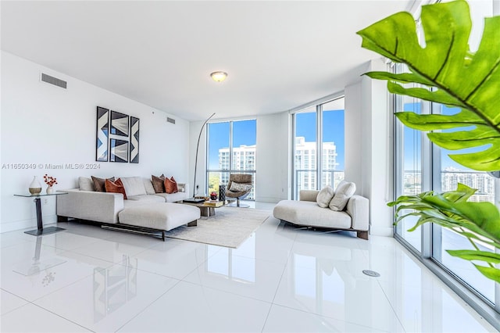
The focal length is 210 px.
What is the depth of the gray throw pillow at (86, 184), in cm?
403.9
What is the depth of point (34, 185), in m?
3.278
